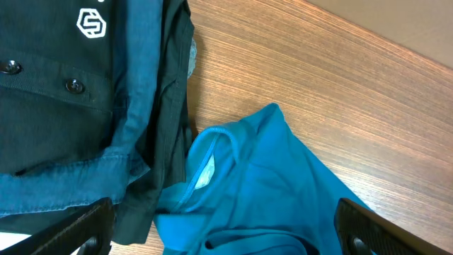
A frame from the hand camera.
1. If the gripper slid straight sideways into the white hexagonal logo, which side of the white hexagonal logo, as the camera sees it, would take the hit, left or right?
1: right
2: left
1: right
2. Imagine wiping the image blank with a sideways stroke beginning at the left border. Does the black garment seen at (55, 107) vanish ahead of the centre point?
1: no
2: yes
2: yes
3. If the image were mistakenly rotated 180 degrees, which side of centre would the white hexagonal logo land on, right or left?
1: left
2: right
2: right
